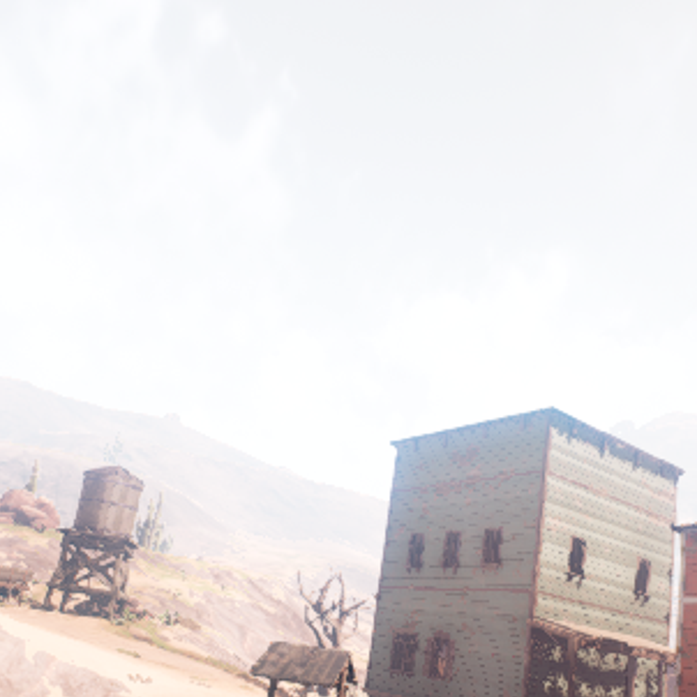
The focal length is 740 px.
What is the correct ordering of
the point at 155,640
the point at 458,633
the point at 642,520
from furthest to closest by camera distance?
the point at 155,640 > the point at 642,520 > the point at 458,633

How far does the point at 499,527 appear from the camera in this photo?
24432mm

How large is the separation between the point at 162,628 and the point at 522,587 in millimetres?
17696

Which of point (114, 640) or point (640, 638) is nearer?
point (640, 638)

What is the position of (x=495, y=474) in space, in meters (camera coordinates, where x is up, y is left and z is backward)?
(-4.63, -5.26, -25.63)

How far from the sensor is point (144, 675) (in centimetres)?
2009

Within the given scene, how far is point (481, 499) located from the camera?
84.3 ft

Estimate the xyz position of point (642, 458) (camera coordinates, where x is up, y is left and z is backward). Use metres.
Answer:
(-4.33, -11.31, -27.33)

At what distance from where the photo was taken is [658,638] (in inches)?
1009

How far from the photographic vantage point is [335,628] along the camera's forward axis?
1380 inches

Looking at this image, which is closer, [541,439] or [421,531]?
[541,439]

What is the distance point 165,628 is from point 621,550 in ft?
66.5

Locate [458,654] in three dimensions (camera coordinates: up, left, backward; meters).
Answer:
(-10.62, -3.81, -23.76)

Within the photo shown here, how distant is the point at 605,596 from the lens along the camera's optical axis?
2429 centimetres

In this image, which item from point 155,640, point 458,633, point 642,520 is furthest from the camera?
point 155,640

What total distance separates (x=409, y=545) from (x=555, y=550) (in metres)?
6.48

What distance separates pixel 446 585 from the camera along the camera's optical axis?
1003 inches

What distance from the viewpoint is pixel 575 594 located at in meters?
23.4

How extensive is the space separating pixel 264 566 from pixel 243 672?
146 feet

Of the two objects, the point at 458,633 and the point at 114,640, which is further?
the point at 114,640

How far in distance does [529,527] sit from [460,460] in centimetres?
461

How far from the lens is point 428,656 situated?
81.3ft

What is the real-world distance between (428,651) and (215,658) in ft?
36.2
